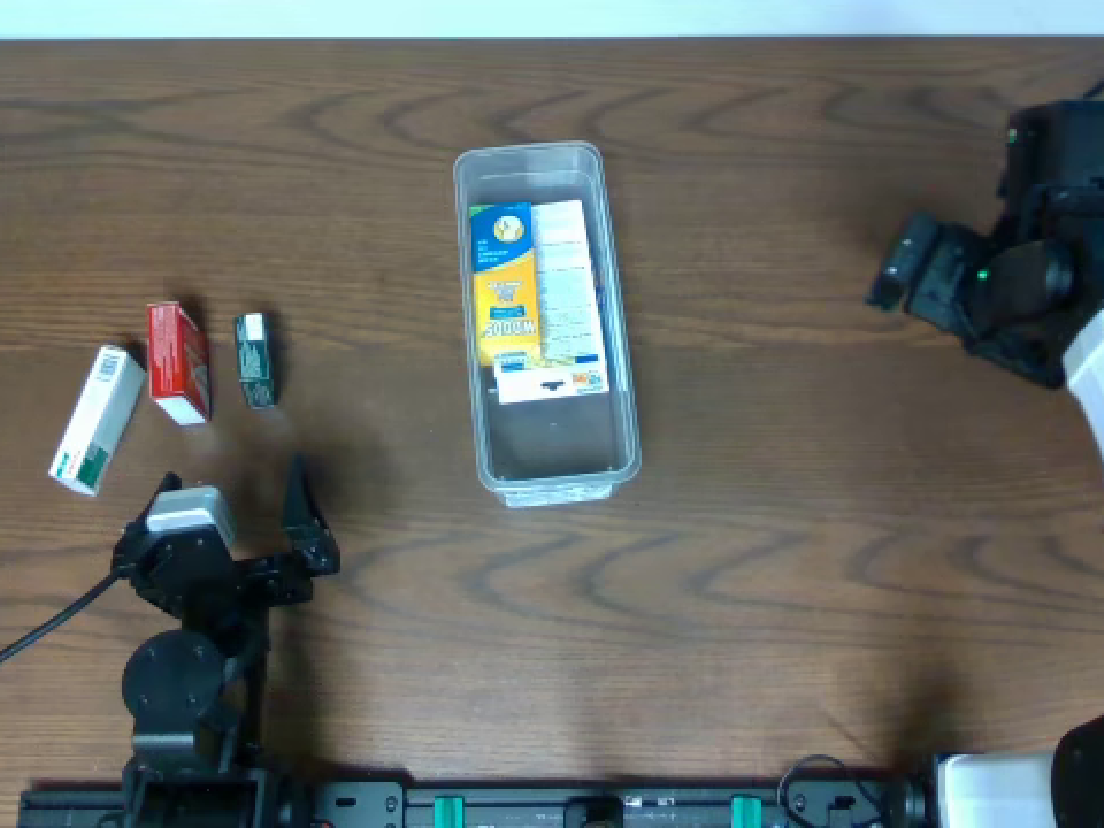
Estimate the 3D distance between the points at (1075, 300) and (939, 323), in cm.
17.7
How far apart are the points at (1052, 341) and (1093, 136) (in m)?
0.119
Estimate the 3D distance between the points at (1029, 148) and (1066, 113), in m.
0.031
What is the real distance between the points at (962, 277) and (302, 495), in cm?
46.2
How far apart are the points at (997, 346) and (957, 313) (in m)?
0.034
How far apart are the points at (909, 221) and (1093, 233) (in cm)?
20.1
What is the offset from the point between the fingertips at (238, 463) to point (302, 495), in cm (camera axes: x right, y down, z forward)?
5.7, 2.0, -4.5
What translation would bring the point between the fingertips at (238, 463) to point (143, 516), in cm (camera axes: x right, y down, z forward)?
-5.4, 3.5, -4.0
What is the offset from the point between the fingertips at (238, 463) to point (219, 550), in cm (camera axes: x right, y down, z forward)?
0.3, 5.6, -5.7
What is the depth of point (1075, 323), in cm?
50.8
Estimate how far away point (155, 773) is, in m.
0.643
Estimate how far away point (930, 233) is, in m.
0.704
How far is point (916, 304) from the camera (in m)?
0.686
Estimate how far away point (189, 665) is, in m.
0.597
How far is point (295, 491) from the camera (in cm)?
72.7
